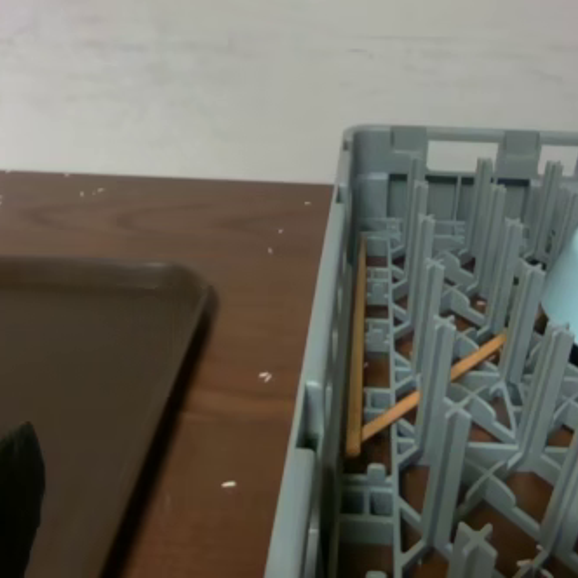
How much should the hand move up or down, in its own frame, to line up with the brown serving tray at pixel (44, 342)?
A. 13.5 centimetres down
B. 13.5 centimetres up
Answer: A
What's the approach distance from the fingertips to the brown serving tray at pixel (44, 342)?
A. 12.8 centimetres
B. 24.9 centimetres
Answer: B
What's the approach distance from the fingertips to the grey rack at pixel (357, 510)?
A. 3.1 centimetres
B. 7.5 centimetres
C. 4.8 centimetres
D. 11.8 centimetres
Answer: D
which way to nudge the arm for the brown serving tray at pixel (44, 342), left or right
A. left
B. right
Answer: A
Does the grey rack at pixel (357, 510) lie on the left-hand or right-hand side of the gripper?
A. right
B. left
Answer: A
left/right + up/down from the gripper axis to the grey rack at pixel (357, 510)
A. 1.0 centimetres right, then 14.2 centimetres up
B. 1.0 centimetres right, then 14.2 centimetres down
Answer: B
